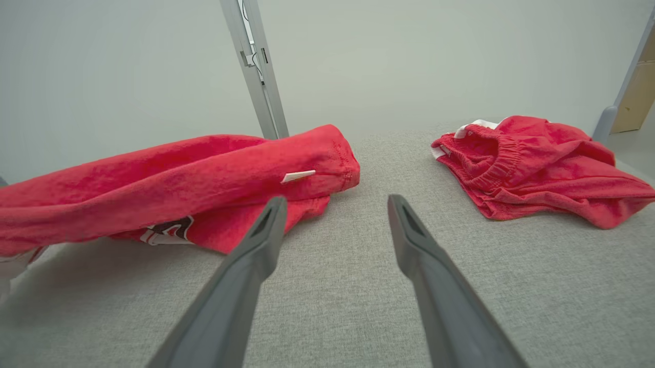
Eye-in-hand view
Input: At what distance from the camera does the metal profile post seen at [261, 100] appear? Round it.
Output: 0.69 metres.
